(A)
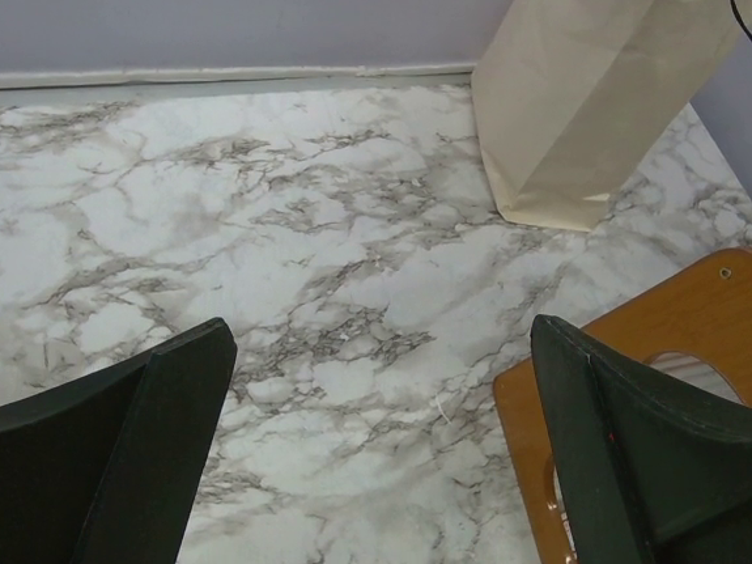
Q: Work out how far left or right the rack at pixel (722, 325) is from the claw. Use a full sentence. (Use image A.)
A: The lateral shift required before the jaws line up with the rack at pixel (722, 325) is 17.3 cm to the right.
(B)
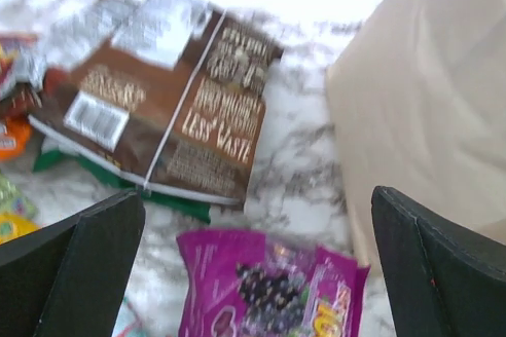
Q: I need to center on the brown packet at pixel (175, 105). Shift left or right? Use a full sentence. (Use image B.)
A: To grasp the brown packet at pixel (175, 105), the jaws have to slide left.
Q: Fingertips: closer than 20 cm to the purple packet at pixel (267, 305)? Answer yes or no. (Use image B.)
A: No
